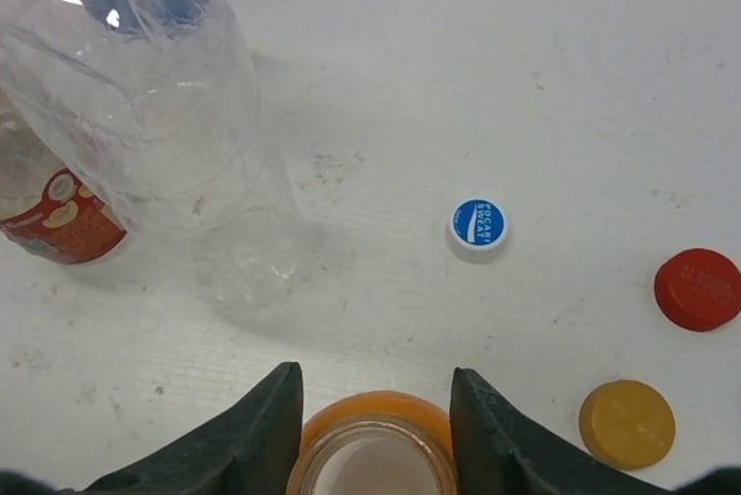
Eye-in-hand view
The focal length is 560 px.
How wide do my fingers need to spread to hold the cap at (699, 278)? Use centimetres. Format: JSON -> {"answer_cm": 4}
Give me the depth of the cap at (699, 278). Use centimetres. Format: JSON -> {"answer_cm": 27}
